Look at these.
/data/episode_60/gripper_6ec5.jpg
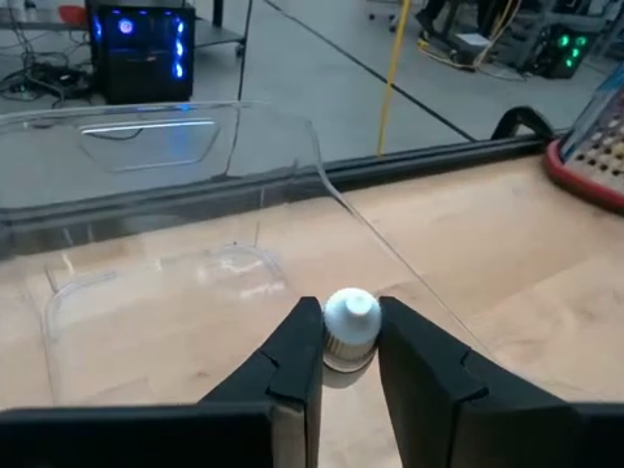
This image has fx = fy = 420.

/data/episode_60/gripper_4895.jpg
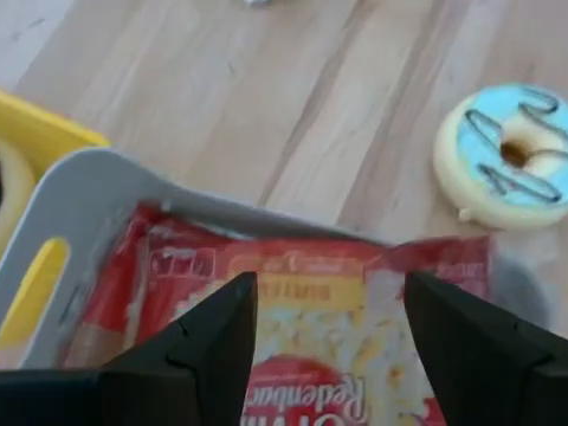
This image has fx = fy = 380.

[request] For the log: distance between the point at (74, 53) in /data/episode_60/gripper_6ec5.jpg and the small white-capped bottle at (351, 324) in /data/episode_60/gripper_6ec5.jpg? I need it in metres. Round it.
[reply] 3.0
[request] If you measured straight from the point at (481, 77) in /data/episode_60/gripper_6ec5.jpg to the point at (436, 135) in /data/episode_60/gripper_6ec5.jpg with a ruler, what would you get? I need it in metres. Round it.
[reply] 1.6
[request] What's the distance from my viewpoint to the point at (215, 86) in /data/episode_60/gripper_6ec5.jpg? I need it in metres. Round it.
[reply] 2.6
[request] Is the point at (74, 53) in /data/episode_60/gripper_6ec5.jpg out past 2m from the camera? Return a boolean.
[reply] true
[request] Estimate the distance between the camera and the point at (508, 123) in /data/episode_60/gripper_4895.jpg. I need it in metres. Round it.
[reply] 0.2
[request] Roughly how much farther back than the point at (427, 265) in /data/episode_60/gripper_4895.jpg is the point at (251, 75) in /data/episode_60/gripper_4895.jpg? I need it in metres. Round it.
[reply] 0.1
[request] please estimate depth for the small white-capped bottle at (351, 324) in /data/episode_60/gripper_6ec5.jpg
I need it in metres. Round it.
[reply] 0.1
